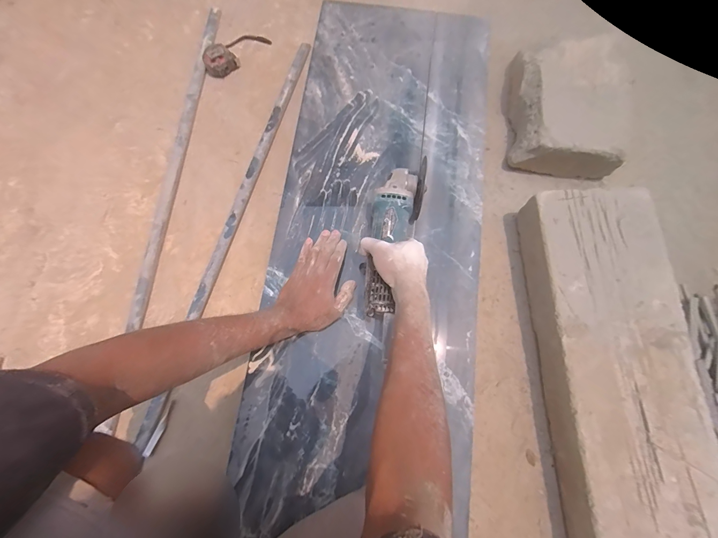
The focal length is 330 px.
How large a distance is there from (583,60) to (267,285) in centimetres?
75.7

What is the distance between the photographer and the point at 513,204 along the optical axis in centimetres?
70.5

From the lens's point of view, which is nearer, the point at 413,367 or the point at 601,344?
the point at 413,367

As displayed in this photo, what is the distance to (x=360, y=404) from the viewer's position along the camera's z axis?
0.515 m

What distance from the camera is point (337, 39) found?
68.6 cm

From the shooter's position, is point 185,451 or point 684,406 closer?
point 684,406

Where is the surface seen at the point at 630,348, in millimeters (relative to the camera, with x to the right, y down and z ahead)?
(432, 127, 532)

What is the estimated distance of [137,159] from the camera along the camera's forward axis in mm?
758

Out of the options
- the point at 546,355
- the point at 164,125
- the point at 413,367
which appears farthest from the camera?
the point at 164,125

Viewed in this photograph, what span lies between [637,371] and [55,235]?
1.123m

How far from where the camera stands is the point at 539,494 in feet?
1.898

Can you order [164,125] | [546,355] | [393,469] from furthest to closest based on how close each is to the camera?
[164,125] → [546,355] → [393,469]

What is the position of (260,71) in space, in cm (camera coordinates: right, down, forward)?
(-23.9, -47.6, 80.6)

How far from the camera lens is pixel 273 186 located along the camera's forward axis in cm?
73.3

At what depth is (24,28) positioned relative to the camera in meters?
0.867

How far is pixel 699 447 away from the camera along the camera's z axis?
49.2cm

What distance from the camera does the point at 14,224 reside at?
73.3cm

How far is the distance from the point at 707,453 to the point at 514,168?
0.566 meters

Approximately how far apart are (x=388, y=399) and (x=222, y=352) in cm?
20.3

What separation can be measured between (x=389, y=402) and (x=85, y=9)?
121.4 centimetres

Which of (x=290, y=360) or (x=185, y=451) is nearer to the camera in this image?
(x=290, y=360)

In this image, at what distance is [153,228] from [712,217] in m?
1.166

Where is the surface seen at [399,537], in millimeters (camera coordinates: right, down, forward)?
(32, 210, 262)
